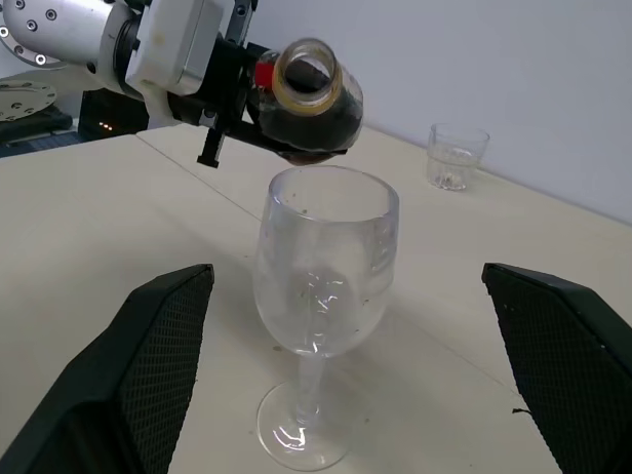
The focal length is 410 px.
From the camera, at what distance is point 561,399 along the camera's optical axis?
7.4cm

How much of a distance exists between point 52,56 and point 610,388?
0.276 m

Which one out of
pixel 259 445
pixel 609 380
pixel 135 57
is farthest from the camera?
pixel 259 445

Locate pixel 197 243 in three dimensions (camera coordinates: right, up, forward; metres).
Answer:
(-0.127, -0.007, 0.437)

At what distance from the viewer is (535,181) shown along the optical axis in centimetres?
62.0

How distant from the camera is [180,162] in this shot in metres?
0.604

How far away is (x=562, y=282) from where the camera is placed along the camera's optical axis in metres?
0.082

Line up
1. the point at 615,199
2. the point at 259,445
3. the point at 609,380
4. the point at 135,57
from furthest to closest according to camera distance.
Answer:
the point at 615,199 → the point at 259,445 → the point at 135,57 → the point at 609,380

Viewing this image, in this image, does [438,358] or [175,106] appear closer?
[175,106]

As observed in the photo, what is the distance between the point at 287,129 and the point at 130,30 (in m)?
0.107

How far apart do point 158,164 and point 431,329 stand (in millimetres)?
443

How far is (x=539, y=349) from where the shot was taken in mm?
81

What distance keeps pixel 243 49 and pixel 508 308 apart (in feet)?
0.611

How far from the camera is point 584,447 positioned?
0.068 m

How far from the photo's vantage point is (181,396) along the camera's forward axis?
7.9 cm

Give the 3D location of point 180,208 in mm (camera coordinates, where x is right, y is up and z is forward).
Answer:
(-165, 35, 494)

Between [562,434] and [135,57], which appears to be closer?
[562,434]

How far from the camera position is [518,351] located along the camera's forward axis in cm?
8.9

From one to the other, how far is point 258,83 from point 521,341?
0.512 ft

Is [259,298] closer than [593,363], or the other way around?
[593,363]

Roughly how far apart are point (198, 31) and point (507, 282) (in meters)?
0.157

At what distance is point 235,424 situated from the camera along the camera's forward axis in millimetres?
271

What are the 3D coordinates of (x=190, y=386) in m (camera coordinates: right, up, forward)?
(-0.026, -0.031, 0.085)
